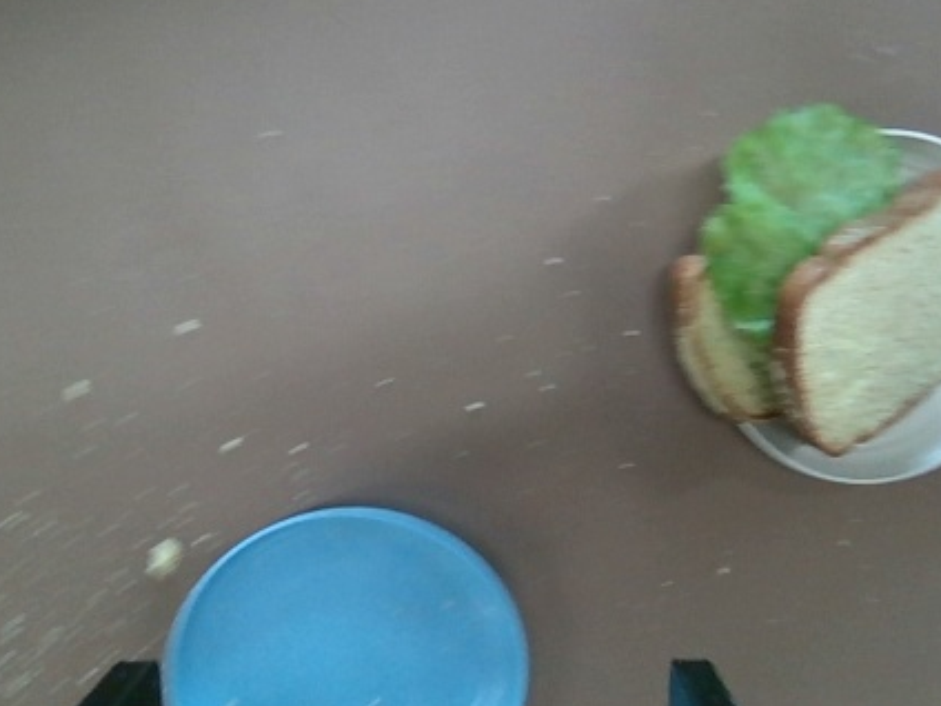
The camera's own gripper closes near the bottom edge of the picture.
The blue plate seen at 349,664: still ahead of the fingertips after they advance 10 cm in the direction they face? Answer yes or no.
Yes
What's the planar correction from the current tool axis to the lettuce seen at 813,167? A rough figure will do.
Right by 0.18 m; up by 0.13 m
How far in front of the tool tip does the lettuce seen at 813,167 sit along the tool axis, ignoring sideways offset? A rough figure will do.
0.28 m
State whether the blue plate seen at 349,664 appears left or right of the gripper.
Left
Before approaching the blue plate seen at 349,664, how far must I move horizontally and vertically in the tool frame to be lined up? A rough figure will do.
Left by 0.06 m; down by 0.15 m
